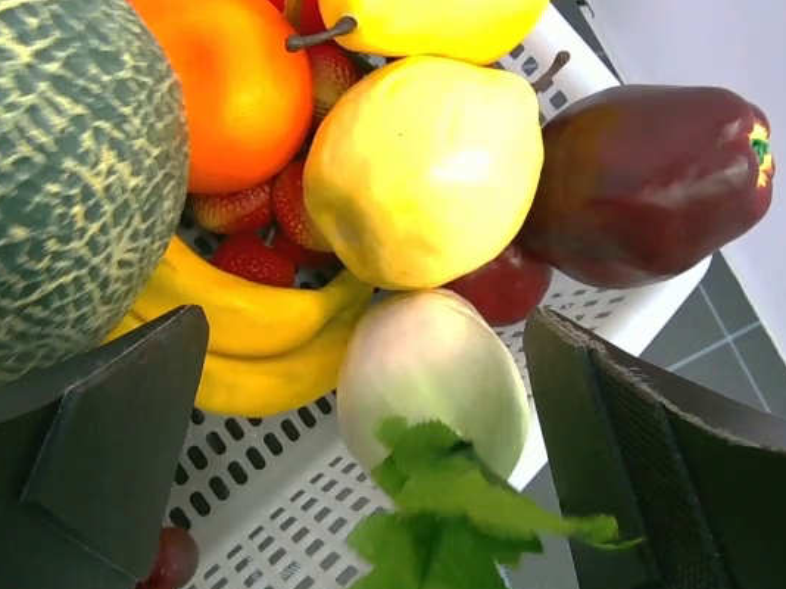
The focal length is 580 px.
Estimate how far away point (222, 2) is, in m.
0.187
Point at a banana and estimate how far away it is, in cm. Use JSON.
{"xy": [252, 333], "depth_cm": 20.0}
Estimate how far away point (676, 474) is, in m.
0.077
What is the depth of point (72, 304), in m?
0.114
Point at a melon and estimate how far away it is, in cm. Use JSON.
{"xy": [18, 153], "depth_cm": 9.6}
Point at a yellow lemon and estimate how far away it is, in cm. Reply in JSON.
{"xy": [421, 170], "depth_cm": 16.8}
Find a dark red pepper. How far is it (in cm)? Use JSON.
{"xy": [651, 178], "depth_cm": 18.5}
